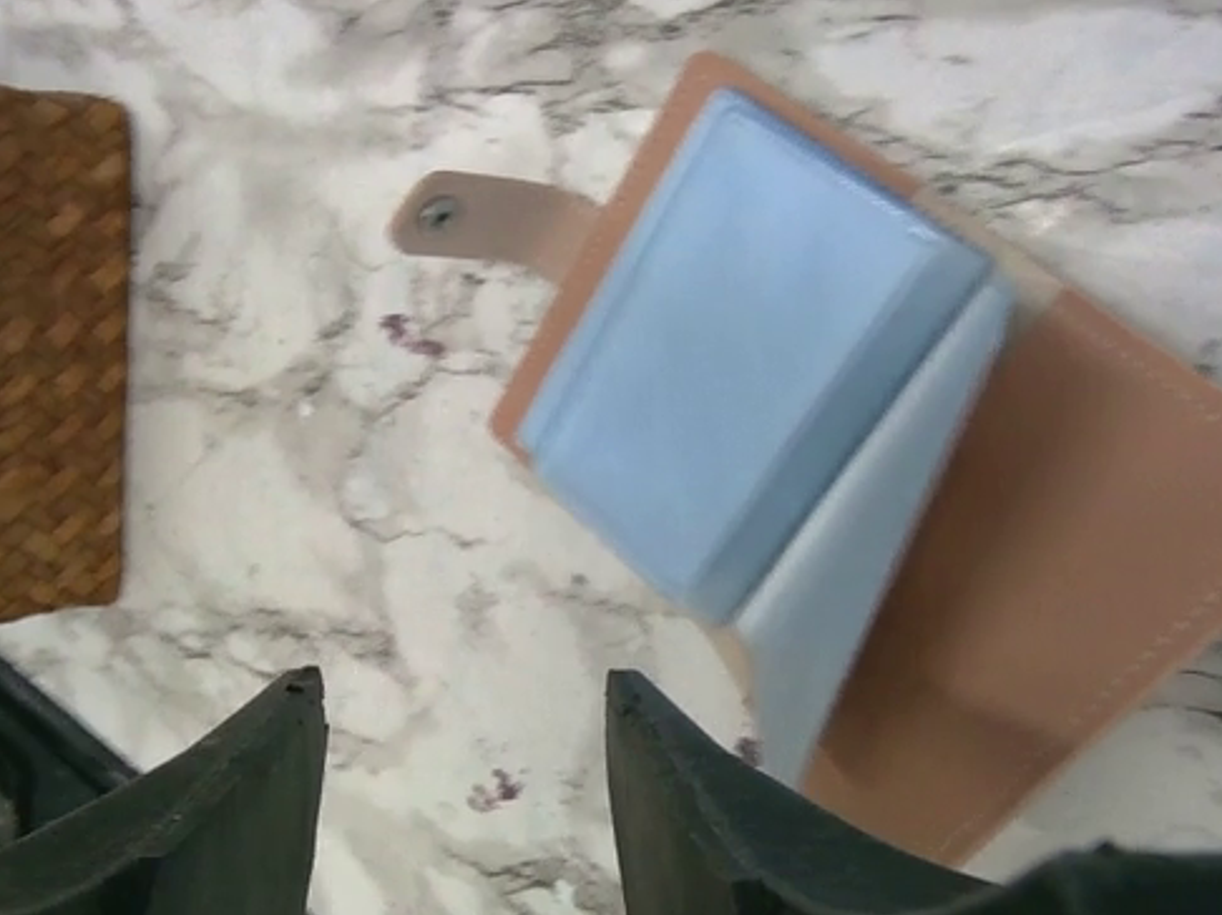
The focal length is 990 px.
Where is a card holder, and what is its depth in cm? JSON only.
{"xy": [1110, 514], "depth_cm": 15.5}
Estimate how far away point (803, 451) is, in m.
0.205
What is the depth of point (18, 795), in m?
0.470
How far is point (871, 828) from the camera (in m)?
0.181
